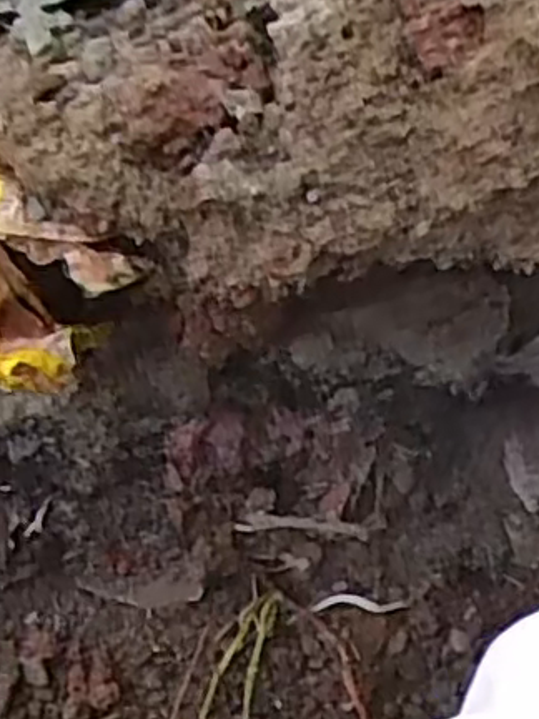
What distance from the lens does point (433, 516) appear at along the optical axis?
19.12 inches

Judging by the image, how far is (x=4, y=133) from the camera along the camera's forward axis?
0.29 m

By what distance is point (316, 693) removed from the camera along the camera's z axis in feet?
1.55

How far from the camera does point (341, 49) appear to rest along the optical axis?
0.26 meters

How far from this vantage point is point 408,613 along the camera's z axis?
1.568 feet

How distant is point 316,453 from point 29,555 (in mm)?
140

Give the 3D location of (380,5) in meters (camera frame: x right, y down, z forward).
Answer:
(0.027, -0.084, 0.257)

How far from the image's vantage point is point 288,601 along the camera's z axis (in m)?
0.48

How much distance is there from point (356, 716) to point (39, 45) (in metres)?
0.32

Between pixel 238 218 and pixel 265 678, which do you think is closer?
pixel 238 218

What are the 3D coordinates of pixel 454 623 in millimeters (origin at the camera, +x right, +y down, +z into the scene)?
(91, 129, 480)

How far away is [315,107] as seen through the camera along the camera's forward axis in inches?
10.10

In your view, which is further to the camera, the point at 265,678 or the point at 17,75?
the point at 265,678

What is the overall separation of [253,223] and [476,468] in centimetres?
25.7

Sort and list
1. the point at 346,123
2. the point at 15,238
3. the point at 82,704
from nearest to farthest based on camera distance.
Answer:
the point at 346,123, the point at 15,238, the point at 82,704

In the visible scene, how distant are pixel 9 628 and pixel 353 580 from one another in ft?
0.56

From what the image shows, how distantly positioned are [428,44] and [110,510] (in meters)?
0.28

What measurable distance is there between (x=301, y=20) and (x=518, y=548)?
1.011 ft

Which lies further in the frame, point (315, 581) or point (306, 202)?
point (315, 581)

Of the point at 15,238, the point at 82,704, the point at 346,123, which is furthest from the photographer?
the point at 82,704

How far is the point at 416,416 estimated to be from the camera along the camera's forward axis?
463 millimetres

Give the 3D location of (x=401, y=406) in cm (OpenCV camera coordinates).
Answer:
(6.0, 2.2, 45.8)

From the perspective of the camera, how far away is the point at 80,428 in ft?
1.42
